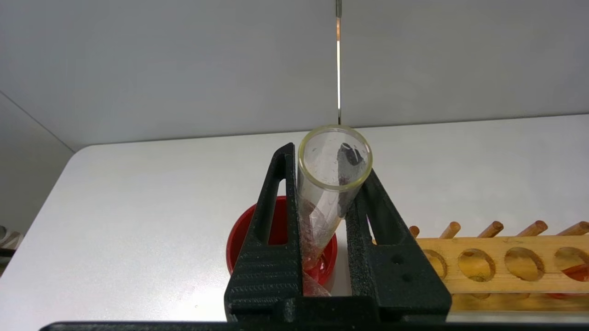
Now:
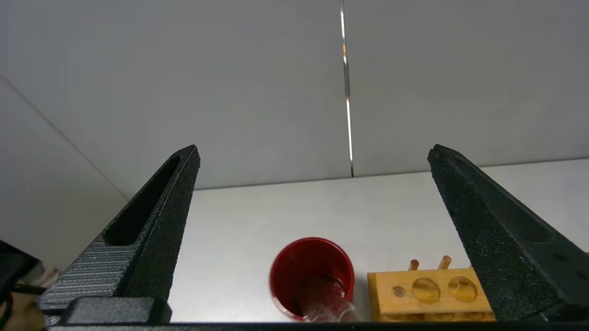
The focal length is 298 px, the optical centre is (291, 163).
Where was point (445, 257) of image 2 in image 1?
[453, 224]
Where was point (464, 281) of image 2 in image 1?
[478, 254]
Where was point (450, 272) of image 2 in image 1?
[461, 243]
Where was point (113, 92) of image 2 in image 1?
out of view
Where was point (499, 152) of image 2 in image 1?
[514, 102]
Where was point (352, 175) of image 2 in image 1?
[339, 127]
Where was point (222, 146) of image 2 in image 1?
[180, 84]
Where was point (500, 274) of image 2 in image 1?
on the gripper
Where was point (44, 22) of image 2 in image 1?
out of view
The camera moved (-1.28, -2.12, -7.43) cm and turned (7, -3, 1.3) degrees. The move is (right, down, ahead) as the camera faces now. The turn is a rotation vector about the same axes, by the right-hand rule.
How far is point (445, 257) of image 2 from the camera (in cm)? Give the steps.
Match in image 1: (453, 224)
Lens distortion: small
With the camera's turn undone = (453, 224) rotated by (-7, 3, -1.3) degrees = (482, 262)
Parallax in x = 482 − 445 = 37 px
Pixels from centre = 482 − 291 = 191 px
Depth = (focal length × move right − pixels from centre × move ahead) / parallax = (298 × (-1.28) − 191 × (-7.43)) / 37 = (-381.44 − (-1419.13)) / 37 = 1037.69 / 37 = 28.0 cm
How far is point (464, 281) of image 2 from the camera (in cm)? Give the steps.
Match in image 1: (478, 254)
Lens distortion: small
With the camera's turn undone = (478, 254) rotated by (-7, 3, -1.3) degrees = (513, 295)
Parallax in x = 513 − 464 = 49 px
Pixels from centre = 513 − 291 = 222 px
Depth = (focal length × move right − pixels from centre × move ahead) / parallax = (298 × (-1.28) − 222 × (-7.43)) / 49 = (-381.44 − (-1649.46)) / 49 = 1268.02 / 49 = 25.9 cm
